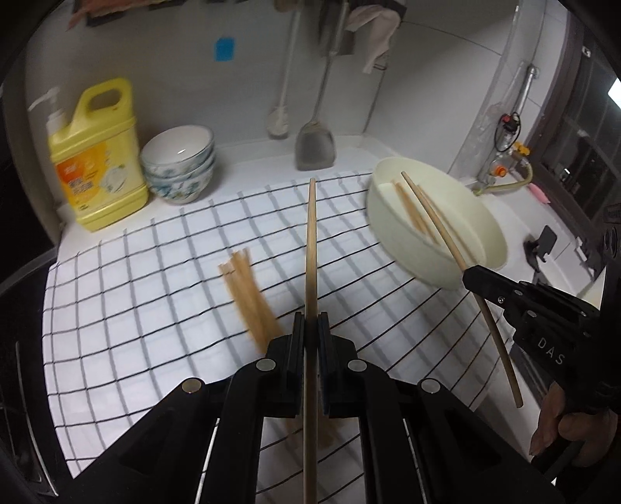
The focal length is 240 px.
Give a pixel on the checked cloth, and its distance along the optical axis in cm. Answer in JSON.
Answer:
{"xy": [136, 310], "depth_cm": 22.1}

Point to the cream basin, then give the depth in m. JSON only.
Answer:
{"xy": [493, 240], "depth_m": 0.374}

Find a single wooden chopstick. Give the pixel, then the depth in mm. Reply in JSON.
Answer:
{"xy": [311, 240], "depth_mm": 158}

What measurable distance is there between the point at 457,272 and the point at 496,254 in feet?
0.534

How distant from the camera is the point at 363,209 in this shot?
422 millimetres

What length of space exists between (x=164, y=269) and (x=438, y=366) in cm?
37.2

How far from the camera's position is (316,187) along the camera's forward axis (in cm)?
41.1

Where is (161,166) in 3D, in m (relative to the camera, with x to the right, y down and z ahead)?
(-0.201, -0.125, 0.258)

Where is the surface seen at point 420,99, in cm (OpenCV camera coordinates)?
(26.0, -37.6, 42.3)

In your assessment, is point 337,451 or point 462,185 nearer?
point 337,451

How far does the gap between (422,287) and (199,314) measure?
30.9 cm

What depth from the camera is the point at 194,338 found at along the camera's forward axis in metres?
0.222

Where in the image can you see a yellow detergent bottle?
[97, 159]

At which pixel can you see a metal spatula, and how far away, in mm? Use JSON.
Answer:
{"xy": [315, 145], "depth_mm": 429}

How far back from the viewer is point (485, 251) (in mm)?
387

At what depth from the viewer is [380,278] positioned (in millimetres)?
325

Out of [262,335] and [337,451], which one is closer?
[337,451]

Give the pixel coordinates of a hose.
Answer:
(529, 176)

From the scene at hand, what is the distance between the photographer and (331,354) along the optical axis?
0.083 m

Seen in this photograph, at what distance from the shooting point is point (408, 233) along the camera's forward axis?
292 mm

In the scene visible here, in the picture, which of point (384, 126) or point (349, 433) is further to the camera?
point (384, 126)

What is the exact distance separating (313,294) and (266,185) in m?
0.289

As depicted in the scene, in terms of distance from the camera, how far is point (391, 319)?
28.6 centimetres
